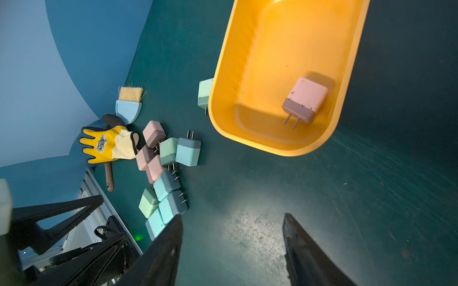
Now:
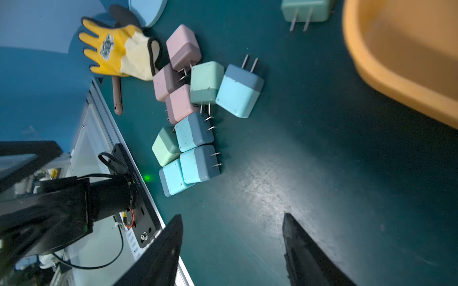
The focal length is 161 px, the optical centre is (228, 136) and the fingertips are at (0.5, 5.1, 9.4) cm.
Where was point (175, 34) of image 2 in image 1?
[147, 126]
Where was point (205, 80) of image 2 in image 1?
[167, 149]
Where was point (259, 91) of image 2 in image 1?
[199, 148]
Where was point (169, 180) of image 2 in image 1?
[153, 226]
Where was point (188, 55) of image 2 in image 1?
[156, 137]
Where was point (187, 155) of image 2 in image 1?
[163, 202]
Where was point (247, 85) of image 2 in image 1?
[189, 146]
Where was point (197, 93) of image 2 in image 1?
[164, 158]
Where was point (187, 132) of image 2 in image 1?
[161, 186]
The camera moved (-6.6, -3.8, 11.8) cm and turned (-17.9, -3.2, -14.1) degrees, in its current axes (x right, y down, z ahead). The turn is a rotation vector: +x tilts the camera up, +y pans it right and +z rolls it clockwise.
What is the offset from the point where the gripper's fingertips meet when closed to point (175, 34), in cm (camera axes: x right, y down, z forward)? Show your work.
In image 1: (147, 126)
Lens distortion: small, but non-square pixels can throw off triangulation
Estimated depth ≈ 22.7 cm
Right of the camera ≈ -7.5 cm
Down from the camera ≈ -13.4 cm
Offset = (right, down, depth) - fingertips = (-7.5, -13.4, 22.7) - (0.5, 5.1, 9.4) = (-8.0, -18.5, 13.3) cm
Between the fingers? no
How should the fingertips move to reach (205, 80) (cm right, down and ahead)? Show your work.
In image 1: (167, 149)
Lens distortion: small
Without the rotation = (167, 149) rotated by (17.9, 3.2, 14.1) degrees = (180, 84)
Disparity in x = 180 - 205 = -25 px
Pixels from centre = 180 - 228 = -48 px
Depth = (focal length × move right - pixels from centre × move ahead) / disparity = (161 × (-6.6) - (-48) × 11.8) / (-25) = (-1062.6 - (-566.4)) / (-25) = -496.2 / (-25) = 19.8 cm
Right of the camera ≈ -2.9 cm
Down from the camera ≈ -6.4 cm
Offset = (right, down, depth) - fingertips = (-2.9, -6.4, 19.8) - (0.5, 5.1, 9.4) = (-3.4, -11.5, 10.4) cm
Between the fingers? no
